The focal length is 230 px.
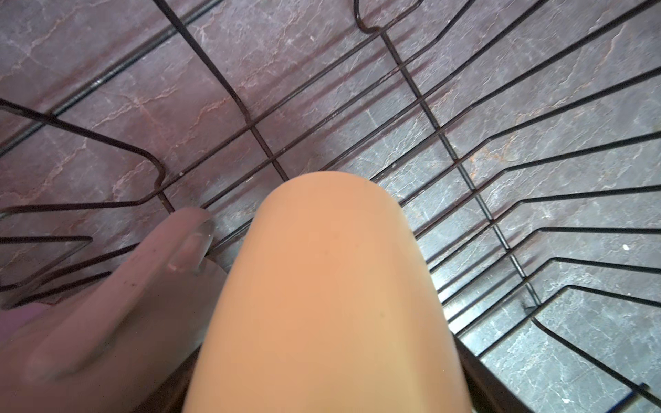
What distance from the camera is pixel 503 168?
19.5 cm

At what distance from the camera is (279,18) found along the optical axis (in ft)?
0.579

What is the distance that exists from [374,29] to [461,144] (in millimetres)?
110

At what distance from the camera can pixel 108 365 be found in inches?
2.95

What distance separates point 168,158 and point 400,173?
0.595ft

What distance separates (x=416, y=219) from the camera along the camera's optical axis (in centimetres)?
19.2

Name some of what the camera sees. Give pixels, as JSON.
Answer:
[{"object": "mug", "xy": [322, 286]}]

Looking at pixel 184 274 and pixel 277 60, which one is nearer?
pixel 184 274

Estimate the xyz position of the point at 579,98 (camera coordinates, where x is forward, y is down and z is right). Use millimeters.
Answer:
(196, -84, 213)

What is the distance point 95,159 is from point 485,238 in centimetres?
31.4

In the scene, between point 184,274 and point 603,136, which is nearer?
point 184,274

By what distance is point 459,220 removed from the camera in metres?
0.195

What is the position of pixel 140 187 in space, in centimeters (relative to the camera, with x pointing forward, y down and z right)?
(17.6, -1.2, -14.3)

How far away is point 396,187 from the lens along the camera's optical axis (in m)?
0.189

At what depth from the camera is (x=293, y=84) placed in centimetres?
18.0

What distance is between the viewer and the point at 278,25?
17.7 cm

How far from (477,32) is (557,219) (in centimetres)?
16.3

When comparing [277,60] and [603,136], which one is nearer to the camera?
[277,60]
